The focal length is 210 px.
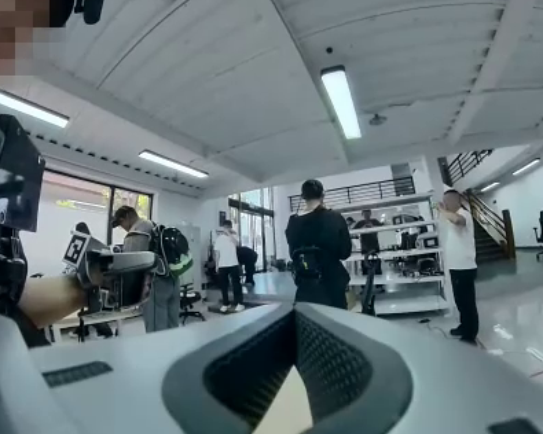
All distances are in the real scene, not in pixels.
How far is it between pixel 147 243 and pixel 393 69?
282.7 centimetres

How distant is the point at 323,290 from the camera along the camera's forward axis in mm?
1388

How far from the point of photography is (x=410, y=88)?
5.710ft

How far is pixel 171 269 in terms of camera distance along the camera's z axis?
5.724 ft

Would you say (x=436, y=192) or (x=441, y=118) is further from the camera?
(x=436, y=192)

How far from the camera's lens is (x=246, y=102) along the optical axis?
2.10 metres

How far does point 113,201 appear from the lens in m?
3.63

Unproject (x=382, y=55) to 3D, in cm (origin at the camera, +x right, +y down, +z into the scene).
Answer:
(97.2, -144.6, 138.4)

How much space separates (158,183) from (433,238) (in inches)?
206.00

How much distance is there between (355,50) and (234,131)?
180.2cm

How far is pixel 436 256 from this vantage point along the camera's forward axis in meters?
2.70

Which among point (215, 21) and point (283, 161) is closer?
point (215, 21)

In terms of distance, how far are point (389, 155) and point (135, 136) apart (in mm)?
4099

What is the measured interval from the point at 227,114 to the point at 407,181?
752.3 centimetres

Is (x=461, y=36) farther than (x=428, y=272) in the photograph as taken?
No

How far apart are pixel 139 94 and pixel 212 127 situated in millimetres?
973

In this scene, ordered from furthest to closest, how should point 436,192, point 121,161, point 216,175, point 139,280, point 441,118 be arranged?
point 216,175 > point 121,161 > point 436,192 > point 441,118 > point 139,280

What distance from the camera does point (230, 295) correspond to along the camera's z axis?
413.9 centimetres

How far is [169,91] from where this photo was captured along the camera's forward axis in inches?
72.12

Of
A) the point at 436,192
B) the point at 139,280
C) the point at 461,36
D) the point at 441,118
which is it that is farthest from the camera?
the point at 436,192

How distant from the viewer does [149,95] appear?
1847 millimetres

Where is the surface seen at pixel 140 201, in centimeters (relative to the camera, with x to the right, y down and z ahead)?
(-281.6, -30.0, 415.7)

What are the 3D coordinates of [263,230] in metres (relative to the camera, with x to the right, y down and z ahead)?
(-0.239, 0.378, 5.972)
